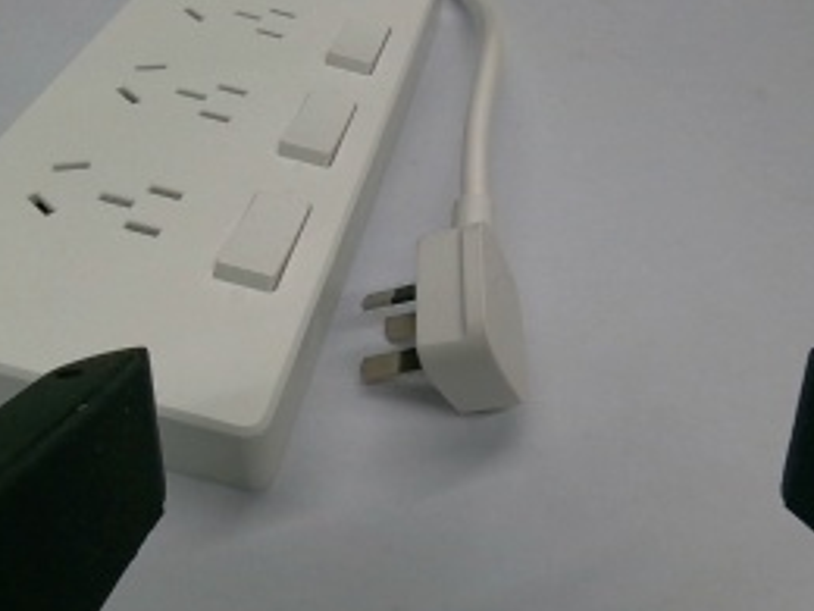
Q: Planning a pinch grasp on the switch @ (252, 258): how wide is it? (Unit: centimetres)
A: about 1.3 centimetres
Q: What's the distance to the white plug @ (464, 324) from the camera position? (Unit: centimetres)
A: about 14.1 centimetres
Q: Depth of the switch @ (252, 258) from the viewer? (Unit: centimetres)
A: about 15.0 centimetres
